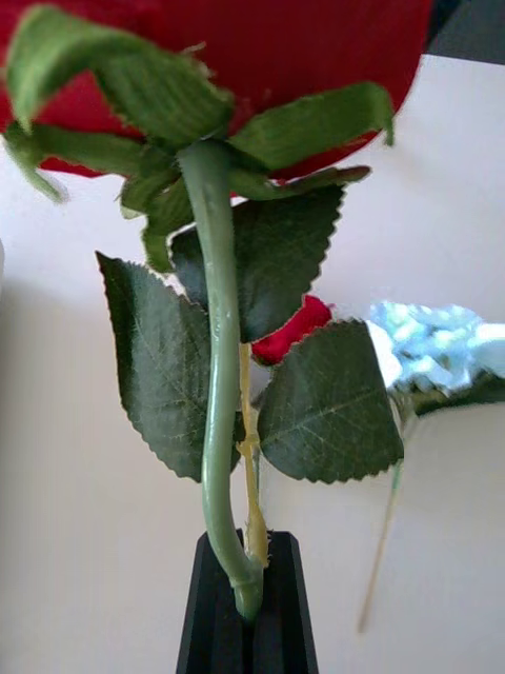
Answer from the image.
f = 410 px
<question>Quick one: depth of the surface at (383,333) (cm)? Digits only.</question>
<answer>28.2</answer>
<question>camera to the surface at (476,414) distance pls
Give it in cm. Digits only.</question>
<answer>37.7</answer>
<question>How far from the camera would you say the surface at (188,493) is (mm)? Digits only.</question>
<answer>360</answer>
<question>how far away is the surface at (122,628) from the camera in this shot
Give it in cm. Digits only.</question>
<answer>35.0</answer>
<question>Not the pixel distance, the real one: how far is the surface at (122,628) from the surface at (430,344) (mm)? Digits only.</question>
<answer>344</answer>
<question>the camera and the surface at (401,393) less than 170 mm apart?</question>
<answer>No</answer>
